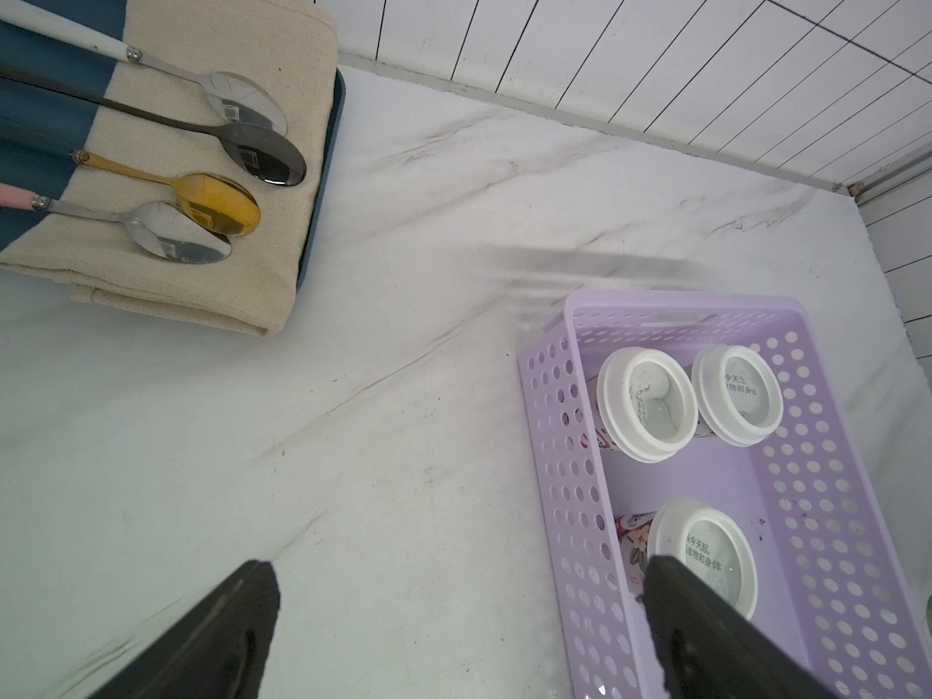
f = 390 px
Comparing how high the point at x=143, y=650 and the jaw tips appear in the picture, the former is lower.
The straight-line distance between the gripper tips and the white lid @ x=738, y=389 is 12 inches.
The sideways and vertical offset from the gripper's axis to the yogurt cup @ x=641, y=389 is 5 inches right and 2 inches down.
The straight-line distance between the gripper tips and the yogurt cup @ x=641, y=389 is 9 inches.
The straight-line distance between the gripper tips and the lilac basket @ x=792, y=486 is 16 inches.
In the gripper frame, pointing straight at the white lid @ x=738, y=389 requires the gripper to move down.
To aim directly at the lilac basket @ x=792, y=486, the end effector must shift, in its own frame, down.
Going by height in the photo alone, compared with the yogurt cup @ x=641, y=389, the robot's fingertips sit lower.
